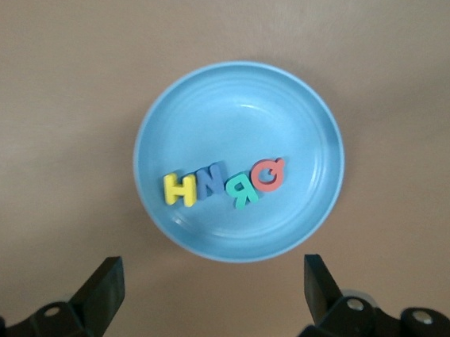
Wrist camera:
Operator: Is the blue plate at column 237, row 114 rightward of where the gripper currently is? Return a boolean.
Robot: True
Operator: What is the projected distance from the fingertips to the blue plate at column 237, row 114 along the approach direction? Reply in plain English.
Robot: The axial distance from the jaws to the blue plate at column 237, row 114 is 14.5 centimeters.
